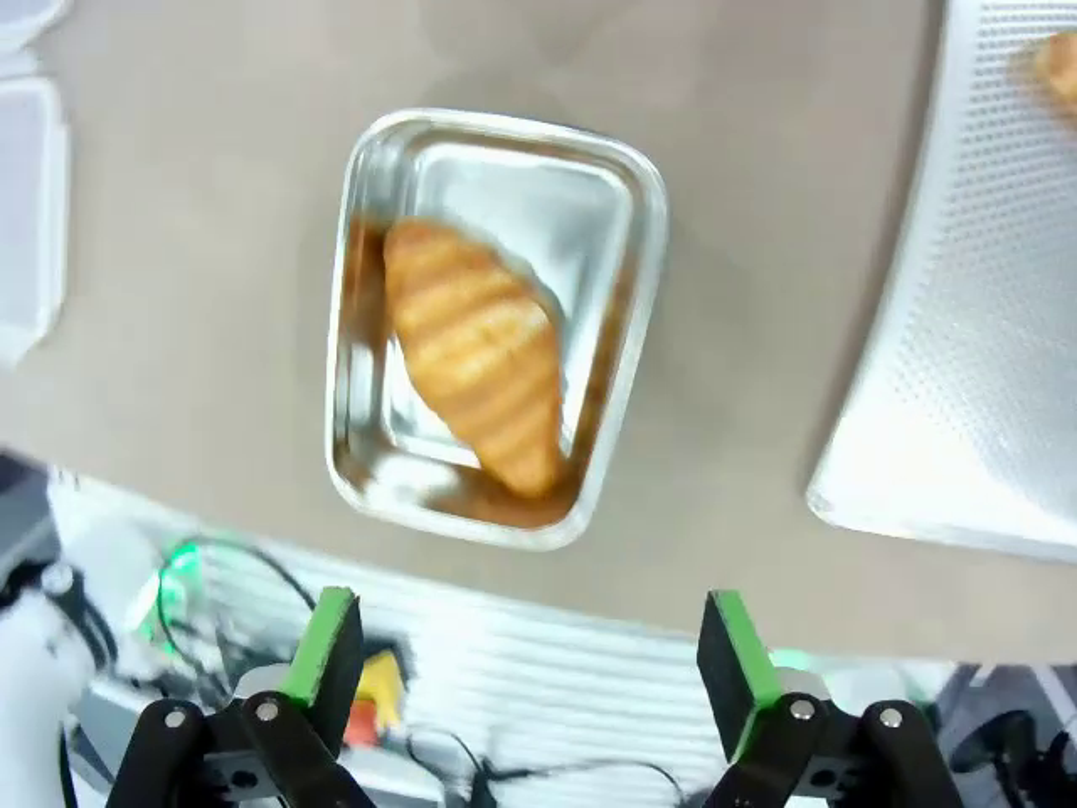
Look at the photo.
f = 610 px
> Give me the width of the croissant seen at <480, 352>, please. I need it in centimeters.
Around 7.2 cm.
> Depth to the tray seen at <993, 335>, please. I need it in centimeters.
Around 27.1 cm.
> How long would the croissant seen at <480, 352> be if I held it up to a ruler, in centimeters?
Around 12.8 cm.
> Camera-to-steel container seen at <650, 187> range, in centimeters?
Around 21.0 cm.
